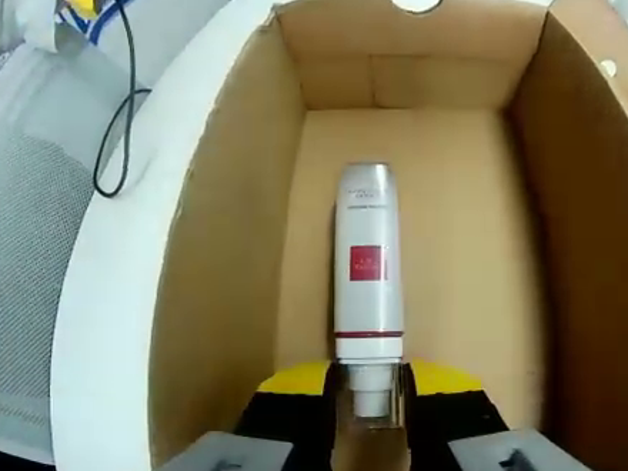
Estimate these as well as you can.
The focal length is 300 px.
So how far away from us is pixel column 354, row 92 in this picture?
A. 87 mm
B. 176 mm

B

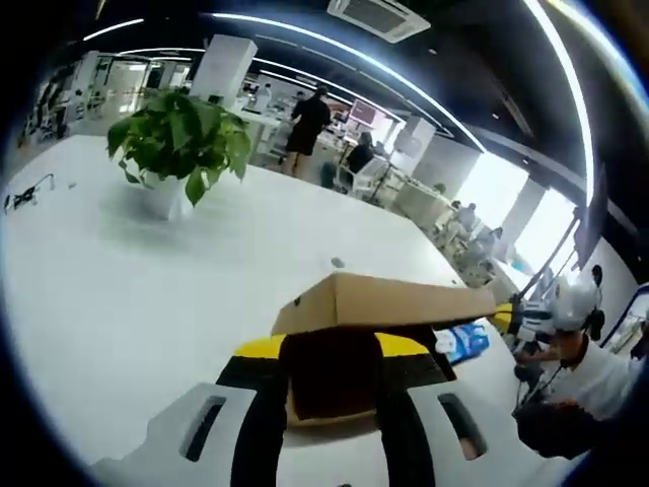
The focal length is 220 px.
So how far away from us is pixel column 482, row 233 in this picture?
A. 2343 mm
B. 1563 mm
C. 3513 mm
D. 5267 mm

C

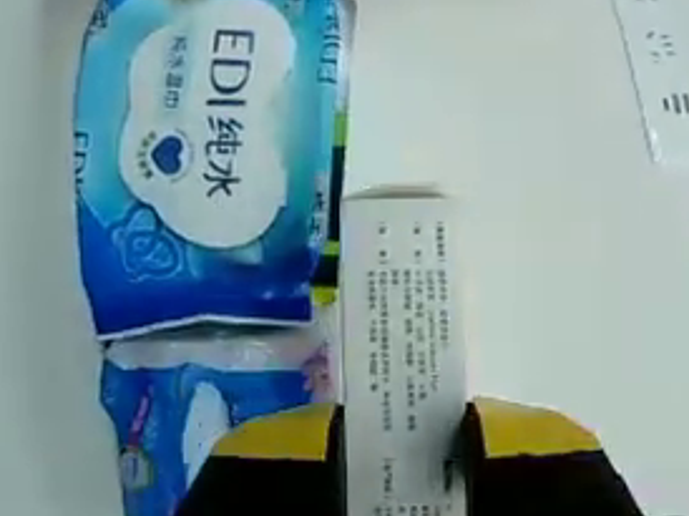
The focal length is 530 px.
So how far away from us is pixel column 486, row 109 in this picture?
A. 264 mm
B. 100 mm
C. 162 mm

A

